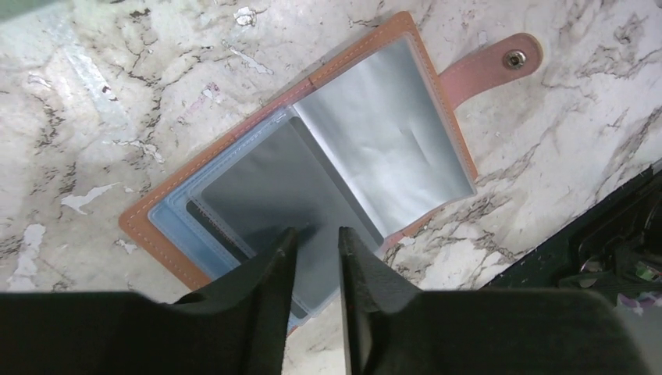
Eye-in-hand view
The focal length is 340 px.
Give the depth of the card holder @ <382, 133> relative to the camera. roughly 0.160 m
Give the depth of the point at <640, 308> relative to the camera. roughly 0.340 m
Give the depth of the dark credit card @ <266, 196> relative to the camera. roughly 0.150 m
Give the depth of the point at <263, 196> relative to the camera. roughly 0.150 m
Give the depth of the point at <496, 26> relative to the camera. roughly 0.189 m
Give the depth of the point at <129, 36> relative to the camera. roughly 0.126 m
